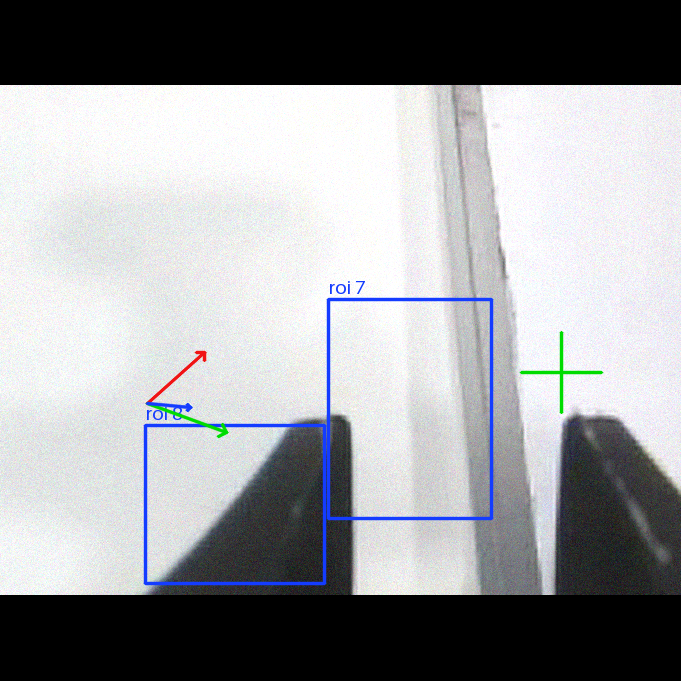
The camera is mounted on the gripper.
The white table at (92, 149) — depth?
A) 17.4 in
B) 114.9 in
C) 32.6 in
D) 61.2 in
A
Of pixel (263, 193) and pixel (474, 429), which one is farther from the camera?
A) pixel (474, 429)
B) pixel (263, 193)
B
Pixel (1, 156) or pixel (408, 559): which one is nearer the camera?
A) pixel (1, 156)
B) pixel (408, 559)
B
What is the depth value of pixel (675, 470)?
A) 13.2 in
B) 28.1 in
A
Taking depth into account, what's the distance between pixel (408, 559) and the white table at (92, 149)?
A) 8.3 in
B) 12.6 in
A
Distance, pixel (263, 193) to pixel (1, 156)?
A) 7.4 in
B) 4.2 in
B
